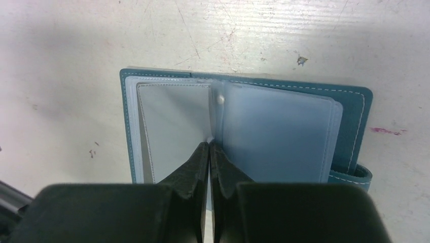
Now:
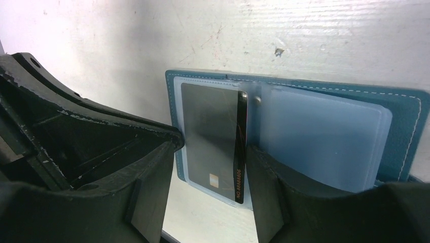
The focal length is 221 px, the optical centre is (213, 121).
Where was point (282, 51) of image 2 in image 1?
[306, 60]
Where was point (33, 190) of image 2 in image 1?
on the gripper
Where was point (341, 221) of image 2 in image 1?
on the gripper
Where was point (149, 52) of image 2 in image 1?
[135, 51]
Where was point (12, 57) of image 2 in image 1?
moved
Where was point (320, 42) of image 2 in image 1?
[349, 54]
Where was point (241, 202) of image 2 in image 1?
hidden
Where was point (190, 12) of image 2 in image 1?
[197, 9]
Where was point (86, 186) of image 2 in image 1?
on the gripper
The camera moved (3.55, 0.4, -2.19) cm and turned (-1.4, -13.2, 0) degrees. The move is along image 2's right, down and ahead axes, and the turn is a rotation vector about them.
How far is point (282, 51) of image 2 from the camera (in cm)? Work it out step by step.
In image 1: (306, 60)
Lens distortion: small
With the camera's turn undone = (306, 60) rotated by (1.4, 13.2, 0) degrees = (375, 45)
Parallax in x = 375 - 282 = 93 px
Pixels from centre = 375 - 213 = 162 px
Depth = (focal length × move right - pixels from centre × move ahead) / parallax = (221 × 3.55 - 162 × (-2.19)) / 93 = (784.55 - (-354.78)) / 93 = 1139.33 / 93 = 12.3 cm
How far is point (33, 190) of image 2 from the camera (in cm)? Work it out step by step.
In image 1: it moves with the camera, so can't triangulate
Depth ≈ 3.7 cm
